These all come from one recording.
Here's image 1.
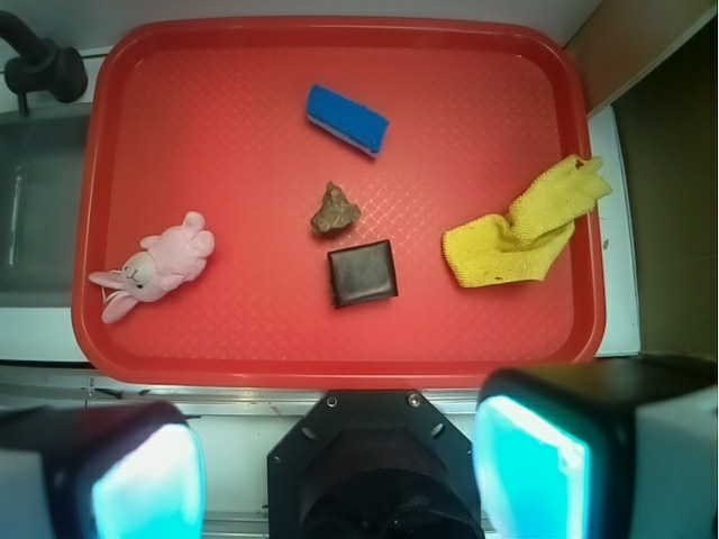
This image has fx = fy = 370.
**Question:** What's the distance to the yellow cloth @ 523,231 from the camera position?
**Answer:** The depth is 29.6 cm.

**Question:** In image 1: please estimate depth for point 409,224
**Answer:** Roughly 31.3 cm.

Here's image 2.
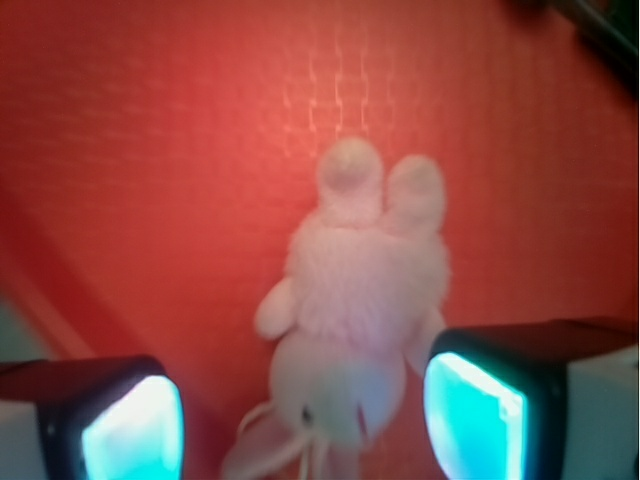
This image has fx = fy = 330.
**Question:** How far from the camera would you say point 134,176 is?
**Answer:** I'd estimate 11.8 cm.

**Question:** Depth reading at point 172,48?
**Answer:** Approximately 11.3 cm.

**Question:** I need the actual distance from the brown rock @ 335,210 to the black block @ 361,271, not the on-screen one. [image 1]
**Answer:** It comes to 5.4 cm.

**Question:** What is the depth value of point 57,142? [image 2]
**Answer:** The depth is 11.7 cm.

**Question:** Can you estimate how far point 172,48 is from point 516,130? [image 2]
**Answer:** Roughly 12.8 cm.

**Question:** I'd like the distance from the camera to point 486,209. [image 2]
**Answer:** I'd say 11.9 cm.

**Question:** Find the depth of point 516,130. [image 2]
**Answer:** Close to 11.5 cm.

